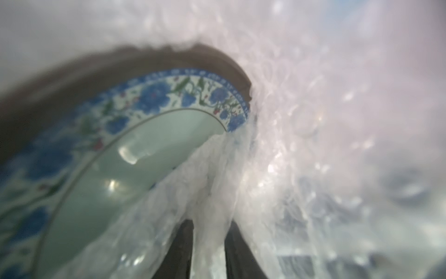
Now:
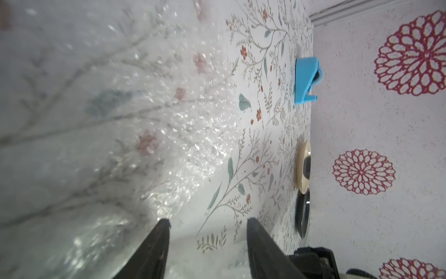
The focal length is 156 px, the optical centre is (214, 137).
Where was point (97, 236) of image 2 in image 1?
moved
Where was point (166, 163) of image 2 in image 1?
moved
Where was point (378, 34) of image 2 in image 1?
out of view
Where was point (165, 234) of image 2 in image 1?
on the gripper
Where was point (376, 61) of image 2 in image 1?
out of view
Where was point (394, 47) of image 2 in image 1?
out of view
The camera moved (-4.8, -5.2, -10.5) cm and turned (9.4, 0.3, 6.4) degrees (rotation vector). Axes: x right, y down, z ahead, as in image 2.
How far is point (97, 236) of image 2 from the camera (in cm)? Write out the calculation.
Same point in image 1: it moved, so can't triangulate
Estimated depth ≈ 7.3 cm
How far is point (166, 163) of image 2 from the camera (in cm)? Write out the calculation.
Same point in image 1: it moved, so can't triangulate
Estimated depth ≈ 10.0 cm
